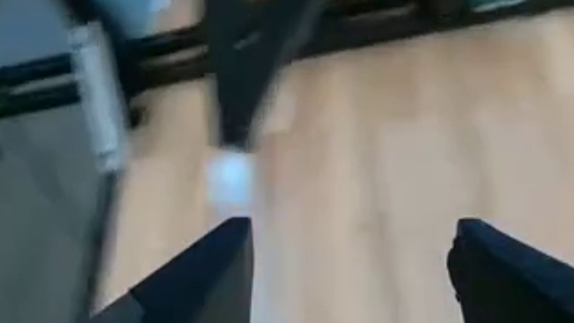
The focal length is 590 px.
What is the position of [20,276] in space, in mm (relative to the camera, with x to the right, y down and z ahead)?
(-665, 287, 1496)

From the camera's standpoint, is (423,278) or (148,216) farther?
(148,216)

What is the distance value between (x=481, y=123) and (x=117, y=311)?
1.686ft

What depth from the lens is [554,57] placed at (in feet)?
1.840

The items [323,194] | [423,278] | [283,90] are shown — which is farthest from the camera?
[283,90]

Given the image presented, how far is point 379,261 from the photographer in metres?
0.490

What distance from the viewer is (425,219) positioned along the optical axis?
501mm

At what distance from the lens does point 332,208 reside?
1.743 feet

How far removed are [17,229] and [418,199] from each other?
4.484 feet

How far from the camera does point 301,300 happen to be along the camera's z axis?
48.9 cm

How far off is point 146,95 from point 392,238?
1.099 ft

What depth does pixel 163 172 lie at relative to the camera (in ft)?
1.985

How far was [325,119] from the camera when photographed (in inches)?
23.24

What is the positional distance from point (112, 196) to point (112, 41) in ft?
0.543

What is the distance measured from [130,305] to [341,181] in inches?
18.82

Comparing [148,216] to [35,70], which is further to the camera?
[35,70]

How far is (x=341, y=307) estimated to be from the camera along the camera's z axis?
477mm

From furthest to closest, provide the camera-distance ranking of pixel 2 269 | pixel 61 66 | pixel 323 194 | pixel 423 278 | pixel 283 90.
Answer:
pixel 2 269 → pixel 61 66 → pixel 283 90 → pixel 323 194 → pixel 423 278

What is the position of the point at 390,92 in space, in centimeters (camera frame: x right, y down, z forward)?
(10.5, -7.0, 58.8)

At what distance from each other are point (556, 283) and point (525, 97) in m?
0.510

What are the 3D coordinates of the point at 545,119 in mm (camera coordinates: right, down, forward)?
(235, -38, 525)

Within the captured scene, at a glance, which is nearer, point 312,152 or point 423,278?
point 423,278

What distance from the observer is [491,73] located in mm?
569
